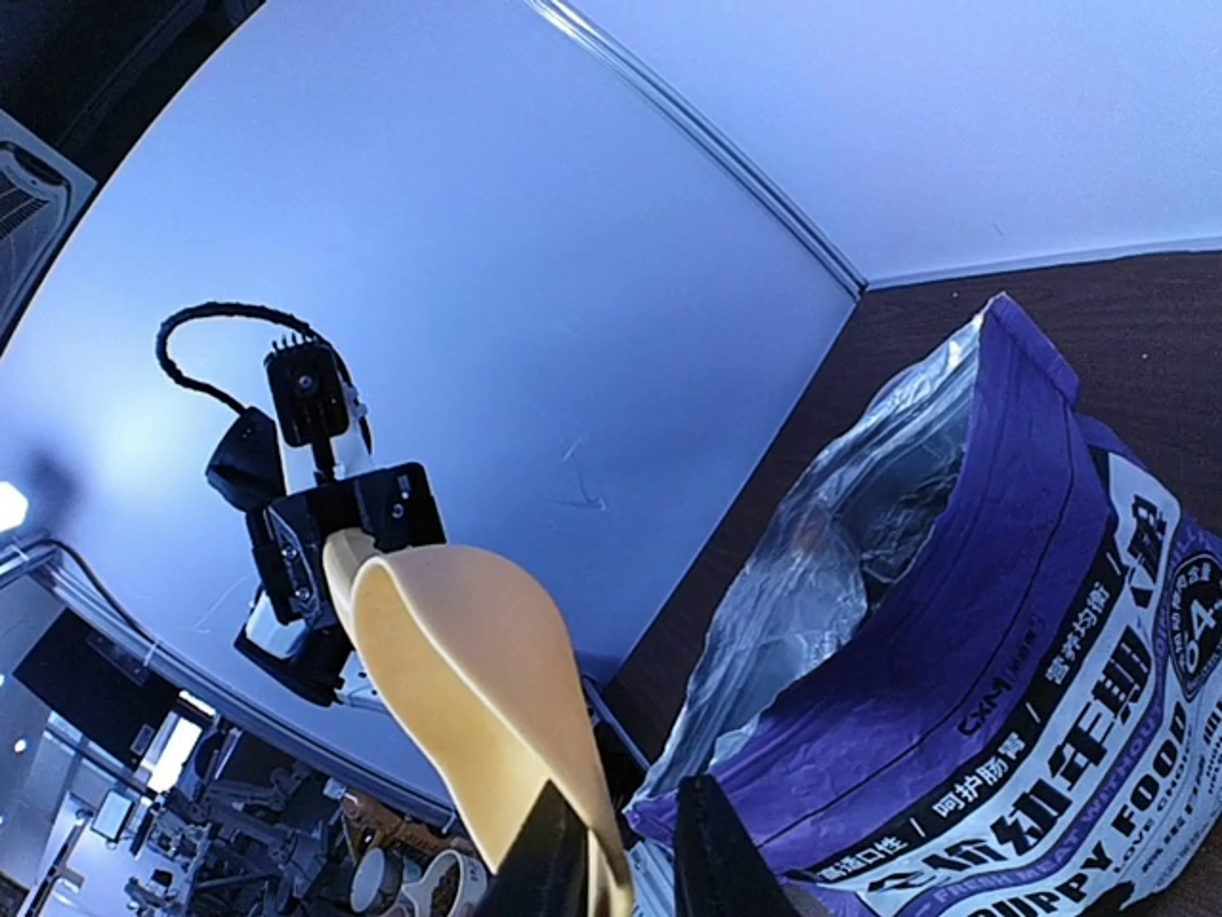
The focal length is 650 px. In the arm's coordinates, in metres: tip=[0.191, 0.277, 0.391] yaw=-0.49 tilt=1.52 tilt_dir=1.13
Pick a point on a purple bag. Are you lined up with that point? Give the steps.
Purple bag: pixel (1003, 753)
Where the gripper would land if it went straight down: (631, 801)
Offset right in the picture ≈ 0.032 m
Offset up in the picture ≈ 0.041 m
Picture right, in the arm's axes = (cos(yaw), sin(yaw)) = (cos(-0.49), sin(-0.49)) = (0.882, -0.471)
Picture up, in the arm's axes = (-sin(yaw), cos(yaw)) = (0.471, 0.882)
Move = offset right * picture right + offset up * picture up = 0.032 * (0.882, -0.471) + 0.041 * (0.471, 0.882) = (0.048, 0.021) m
Target = tip + move = (0.191, 0.277) + (0.048, 0.021) = (0.239, 0.298) m
Distance to move = sqrt(0.048^2 + 0.021^2) = 0.052 m
Lined up (within 0.02 m)? 0.052 >= 0.02, so no
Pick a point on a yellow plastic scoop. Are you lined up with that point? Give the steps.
Yellow plastic scoop: pixel (464, 648)
Where the gripper would land if it went straight down: (631, 801)
Offset right in the picture ≈ -0.003 m
Offset up in the picture ≈ 0.014 m
Picture right, in the arm's axes = (cos(yaw), sin(yaw)) = (cos(-0.49), sin(-0.49)) = (0.882, -0.471)
Picture up, in the arm's axes = (-sin(yaw), cos(yaw)) = (0.471, 0.882)
Move = offset right * picture right + offset up * picture up = -0.003 * (0.882, -0.471) + 0.014 * (0.471, 0.882) = (0.004, 0.014) m
Target = tip + move = (0.191, 0.277) + (0.004, 0.014) = (0.195, 0.291) m
Distance to move = sqrt(0.004^2 + 0.014^2) = 0.015 m
Lined up (within 0.02 m)? 0.015 < 0.02, so yes
